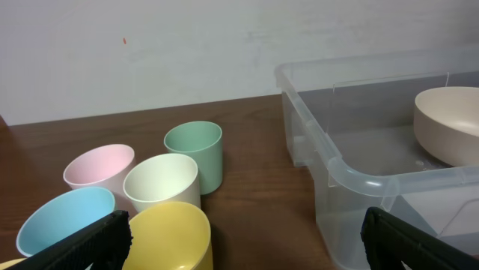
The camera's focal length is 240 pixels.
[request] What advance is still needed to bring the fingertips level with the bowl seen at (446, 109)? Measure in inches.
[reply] Approximately 10.5 inches
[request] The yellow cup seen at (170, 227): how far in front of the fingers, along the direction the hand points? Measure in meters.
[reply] Approximately 0.095 meters
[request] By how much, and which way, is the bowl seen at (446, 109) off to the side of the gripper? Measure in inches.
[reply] Right 12.0 inches
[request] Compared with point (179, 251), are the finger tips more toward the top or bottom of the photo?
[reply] Top
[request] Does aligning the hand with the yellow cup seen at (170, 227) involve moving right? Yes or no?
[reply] No
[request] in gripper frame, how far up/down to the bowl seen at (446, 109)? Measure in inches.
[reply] Down 2.0 inches
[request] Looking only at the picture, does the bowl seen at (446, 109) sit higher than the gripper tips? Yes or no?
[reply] Yes
